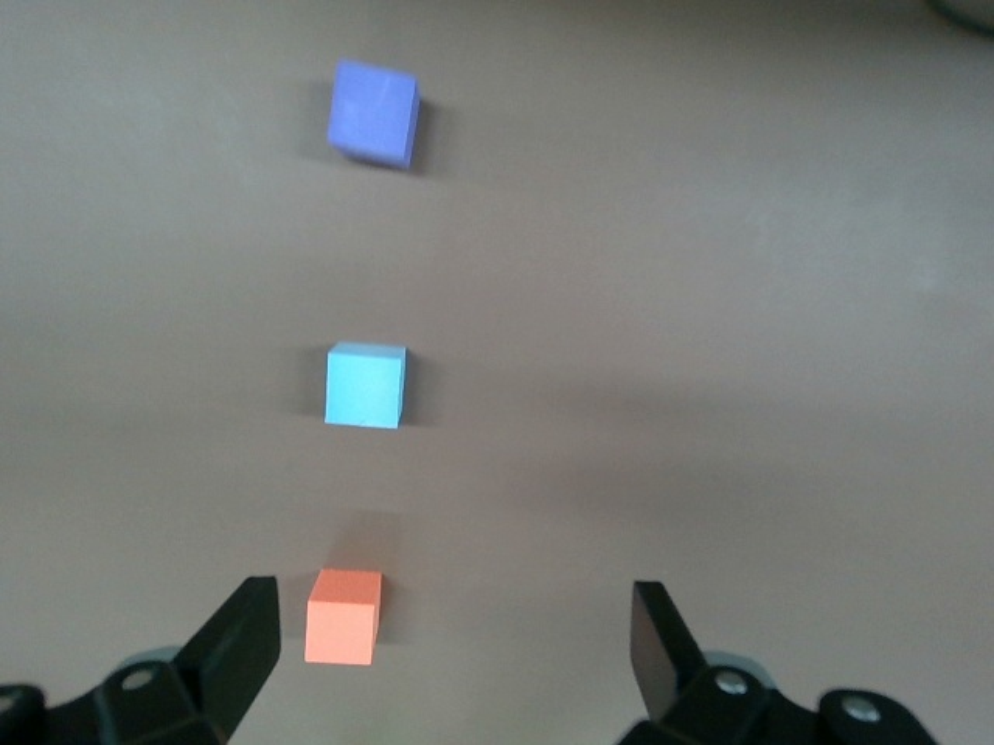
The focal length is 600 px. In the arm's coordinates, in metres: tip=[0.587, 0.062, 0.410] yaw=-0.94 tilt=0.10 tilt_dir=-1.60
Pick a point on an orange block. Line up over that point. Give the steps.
Orange block: pixel (344, 604)
Going straight down, the gripper lands at: (452, 363)
Error right in the picture ≈ -0.104 m
Error up in the picture ≈ -0.214 m
Picture right, in the arm's axes = (cos(yaw), sin(yaw)) = (cos(-0.94), sin(-0.94)) = (0.590, -0.808)
Picture up, in the arm's axes = (-sin(yaw), cos(yaw)) = (0.808, 0.590)
Move = error right × picture right + error up × picture up = -0.104 × (0.590, -0.808) + (-0.214) × (0.808, 0.590) = (-0.234, -0.042) m
New position = tip + move = (0.587, 0.062) + (-0.234, -0.042) = (0.353, 0.020) m
Length of the move = √((-0.234)² + (-0.042)²) = 0.238 m
Lined up before moving (within 0.02 m)? 0.238 ≥ 0.02, so no
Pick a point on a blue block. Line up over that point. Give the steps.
Blue block: pixel (375, 100)
Going straight down, the gripper lands at: (452, 363)
Error right in the picture ≈ -0.055 m
Error up in the picture ≈ 0.216 m
Picture right, in the arm's axes = (cos(yaw), sin(yaw)) = (cos(-0.94), sin(-0.94)) = (0.590, -0.808)
Picture up, in the arm's axes = (-sin(yaw), cos(yaw)) = (0.808, 0.590)
Move = error right × picture right + error up × picture up = -0.055 × (0.590, -0.808) + 0.216 × (0.808, 0.590) = (0.142, 0.172) m
New position = tip + move = (0.587, 0.062) + (0.142, 0.172) = (0.729, 0.234) m
Length of the move = √(0.142² + 0.172²) = 0.223 m
Lined up before moving (within 0.02 m)? 0.223 ≥ 0.02, so no
